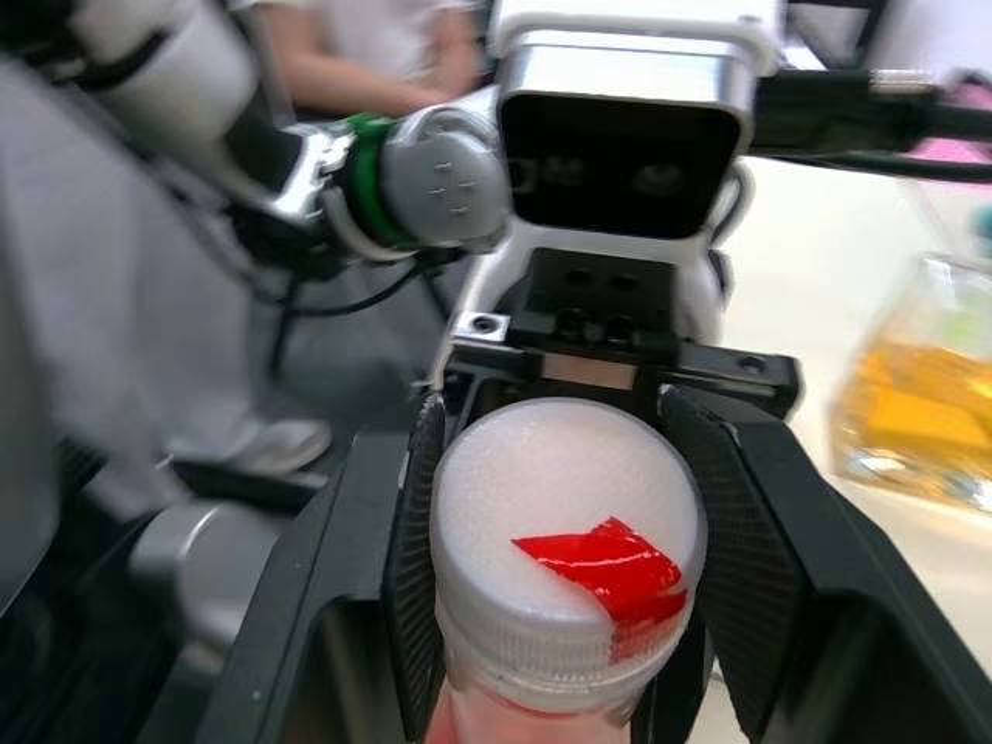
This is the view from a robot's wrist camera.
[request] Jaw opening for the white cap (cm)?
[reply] 3.3
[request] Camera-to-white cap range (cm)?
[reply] 8.2
